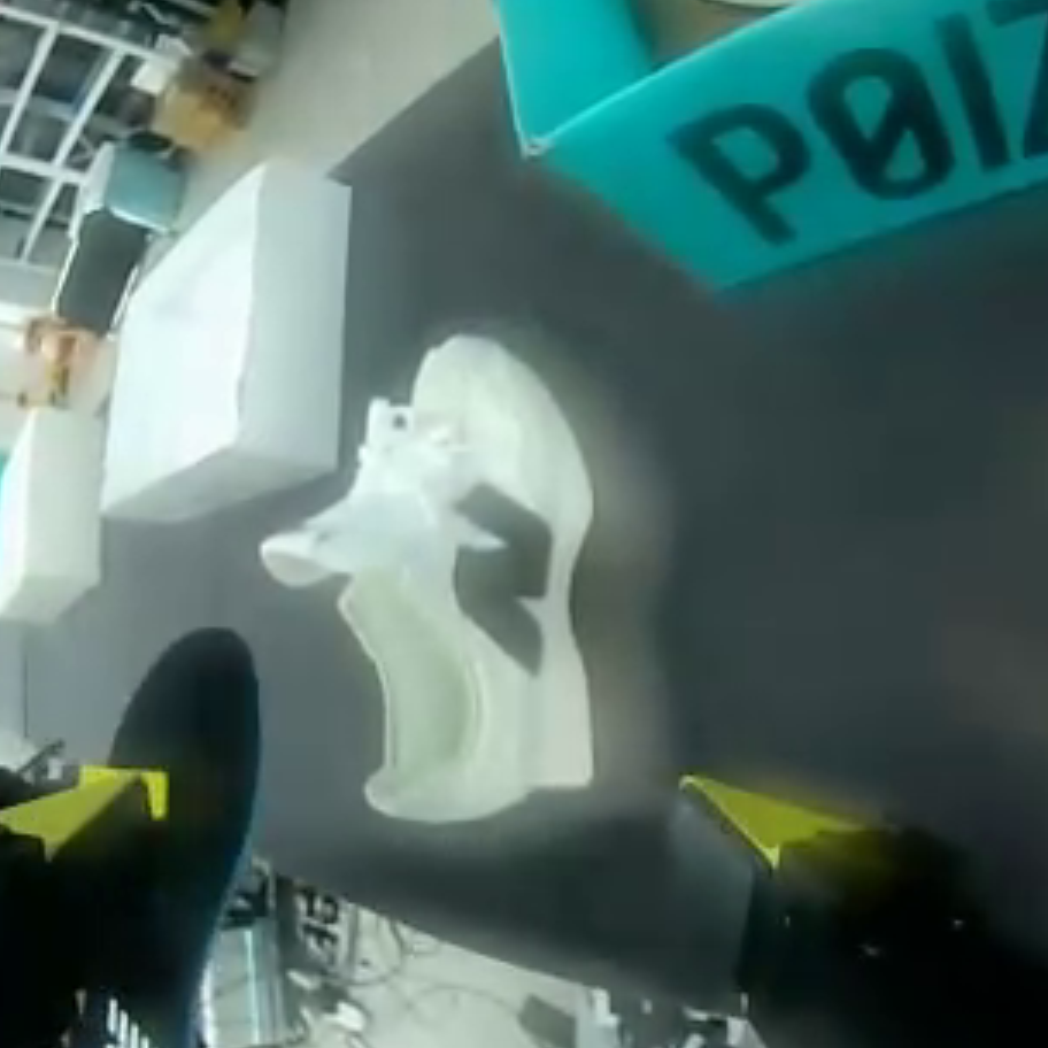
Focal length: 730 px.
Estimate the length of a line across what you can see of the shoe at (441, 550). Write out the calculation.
Physical span: about 24.2 cm
Edges: (377, 403), (546, 788)
Apparent span = sqrt((546 - 377)^2 + (788 - 403)^2) = 420 px
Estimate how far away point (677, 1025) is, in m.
0.867
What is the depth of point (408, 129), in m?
0.607
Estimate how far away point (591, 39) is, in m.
0.339
